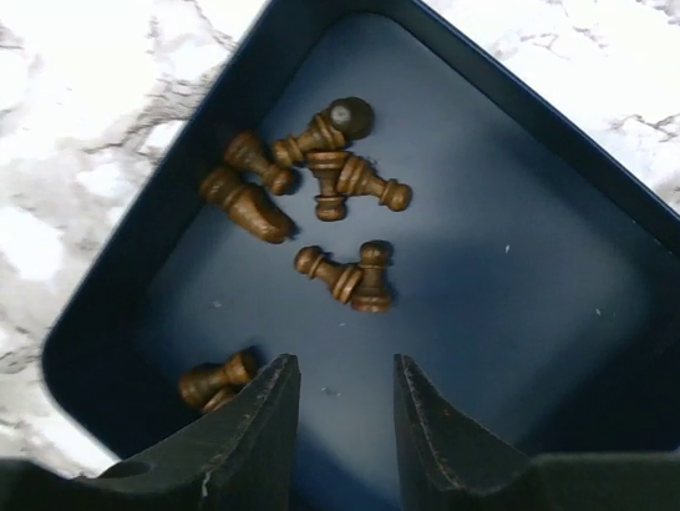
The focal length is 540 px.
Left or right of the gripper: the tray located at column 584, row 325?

right

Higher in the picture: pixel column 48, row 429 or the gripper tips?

the gripper tips

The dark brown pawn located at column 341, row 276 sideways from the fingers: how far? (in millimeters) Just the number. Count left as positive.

4

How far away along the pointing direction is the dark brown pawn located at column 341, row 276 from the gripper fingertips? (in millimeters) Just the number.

64

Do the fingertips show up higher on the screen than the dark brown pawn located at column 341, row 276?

no

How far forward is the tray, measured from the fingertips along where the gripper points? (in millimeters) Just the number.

48

